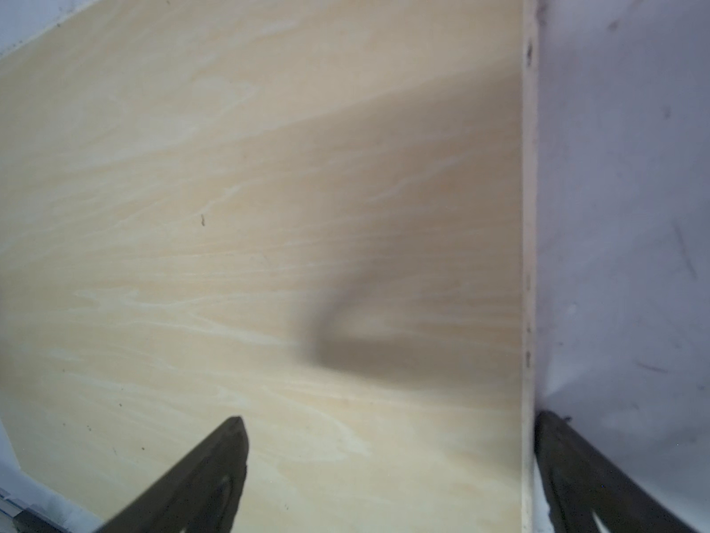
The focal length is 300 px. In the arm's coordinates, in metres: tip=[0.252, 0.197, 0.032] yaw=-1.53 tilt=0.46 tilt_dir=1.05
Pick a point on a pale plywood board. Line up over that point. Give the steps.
Pale plywood board: at (244, 174)
Spot straight below the gripper: (405, 396)
Gap right in the image ≈ -0.063 m
Gap up in the image ≈ 0.075 m
Image right, in the arm's axes = (cos(yaw), sin(yaw)) = (cos(-1.53), sin(-1.53)) = (0.041, -0.999)
Image up, in the arm's axes = (-sin(yaw), cos(yaw)) = (0.999, 0.041)
Move = gap right × image right + gap up × image up = -0.063 × (0.041, -0.999) + 0.075 × (0.999, 0.041) = (0.072, 0.066) m
New position = tip + move = (0.252, 0.197) + (0.072, 0.066) = (0.324, 0.263) m
Distance to move = √(0.072² + 0.066²) = 0.098 m
Lined up to begin with (within 0.02 m)? 0.098 ≥ 0.02, so no
